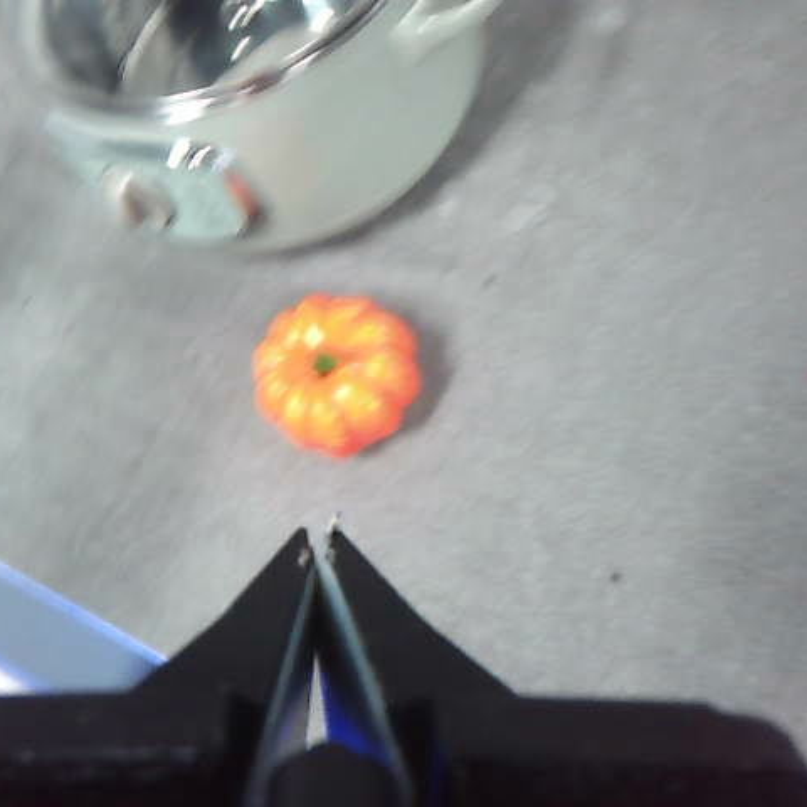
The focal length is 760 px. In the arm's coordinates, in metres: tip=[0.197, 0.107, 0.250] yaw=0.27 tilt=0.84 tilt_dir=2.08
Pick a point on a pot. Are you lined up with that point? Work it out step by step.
Pot: at (264, 125)
Spot straight below the gripper: (445, 676)
Gap right in the picture ≈ -0.054 m
Gap up in the picture ≈ 0.218 m
Picture right, in the arm's axes = (cos(yaw), sin(yaw)) = (cos(0.27), sin(0.27)) = (0.964, 0.267)
Picture up, in the arm's axes = (-sin(yaw), cos(yaw)) = (-0.267, 0.964)
Move = gap right × picture right + gap up × picture up = -0.054 × (0.964, 0.267) + 0.218 × (-0.267, 0.964) = (-0.110, 0.196) m
Goal = tip + move = (0.197, 0.107) + (-0.110, 0.196) = (0.087, 0.303) m
Length of the move = √((-0.110)² + 0.196²) = 0.225 m
Lined up (within 0.02 m)? 0.225 ≥ 0.02, so no
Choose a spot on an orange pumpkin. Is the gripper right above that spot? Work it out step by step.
Orange pumpkin: at (335, 374)
Spot straight below the gripper: (445, 676)
Gap right in the picture ≈ -0.039 m
Gap up in the picture ≈ 0.132 m
Picture right, in the arm's axes = (cos(yaw), sin(yaw)) = (cos(0.27), sin(0.27)) = (0.964, 0.267)
Picture up, in the arm's axes = (-sin(yaw), cos(yaw)) = (-0.267, 0.964)
Move = gap right × picture right + gap up × picture up = -0.039 × (0.964, 0.267) + 0.132 × (-0.267, 0.964) = (-0.073, 0.117) m
Goal = tip + move = (0.197, 0.107) + (-0.073, 0.117) = (0.124, 0.224) m
Length of the move = √((-0.073)² + 0.117²) = 0.138 m
Lined up (within 0.02 m)? 0.138 ≥ 0.02, so no
